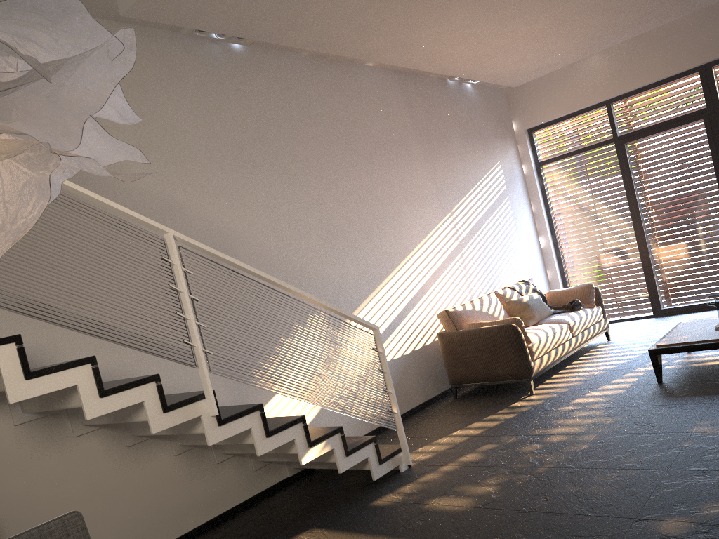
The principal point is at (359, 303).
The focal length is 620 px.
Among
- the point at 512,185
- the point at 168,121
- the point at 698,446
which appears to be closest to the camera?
the point at 698,446

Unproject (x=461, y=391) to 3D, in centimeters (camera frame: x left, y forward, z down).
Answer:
(-108, 657, 93)

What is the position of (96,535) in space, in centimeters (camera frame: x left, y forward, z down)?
(155, 367, 137)

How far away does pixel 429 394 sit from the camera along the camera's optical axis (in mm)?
6338

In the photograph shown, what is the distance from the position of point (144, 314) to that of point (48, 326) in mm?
956

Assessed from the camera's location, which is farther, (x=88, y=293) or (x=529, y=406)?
(x=529, y=406)

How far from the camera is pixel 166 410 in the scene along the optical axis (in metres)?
3.13

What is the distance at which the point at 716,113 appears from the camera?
734 centimetres

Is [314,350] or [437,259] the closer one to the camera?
[314,350]

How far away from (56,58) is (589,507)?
10.2 ft

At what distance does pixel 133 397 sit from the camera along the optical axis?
9.92 feet

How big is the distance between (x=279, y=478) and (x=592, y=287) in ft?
14.5

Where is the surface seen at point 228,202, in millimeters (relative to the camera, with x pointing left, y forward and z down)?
(1010, 4794, -781)

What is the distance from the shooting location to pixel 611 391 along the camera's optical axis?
5186 mm

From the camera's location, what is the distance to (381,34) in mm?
5374

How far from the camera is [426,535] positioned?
3.32m

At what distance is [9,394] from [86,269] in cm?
64

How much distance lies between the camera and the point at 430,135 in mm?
7128

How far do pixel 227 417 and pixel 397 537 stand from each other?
1134mm

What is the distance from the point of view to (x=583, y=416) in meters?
4.71

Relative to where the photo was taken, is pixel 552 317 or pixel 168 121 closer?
pixel 168 121

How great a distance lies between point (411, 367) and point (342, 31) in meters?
3.14

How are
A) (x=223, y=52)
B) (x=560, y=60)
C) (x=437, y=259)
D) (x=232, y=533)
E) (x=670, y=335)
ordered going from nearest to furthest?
(x=232, y=533) < (x=223, y=52) < (x=670, y=335) < (x=437, y=259) < (x=560, y=60)
